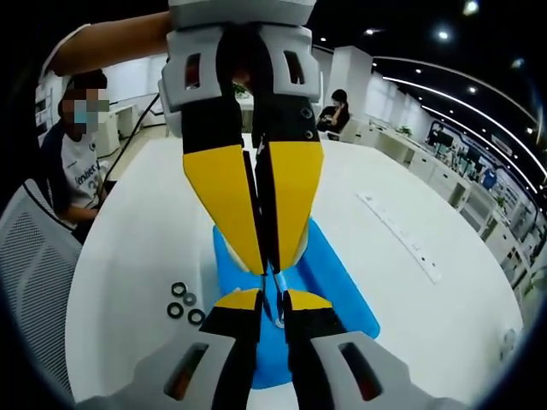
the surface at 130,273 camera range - 0.163 meters.
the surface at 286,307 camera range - 0.085 meters.
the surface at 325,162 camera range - 0.544 meters.
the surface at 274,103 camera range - 0.063 meters.
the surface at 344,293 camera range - 0.159 meters.
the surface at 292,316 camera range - 0.074 meters.
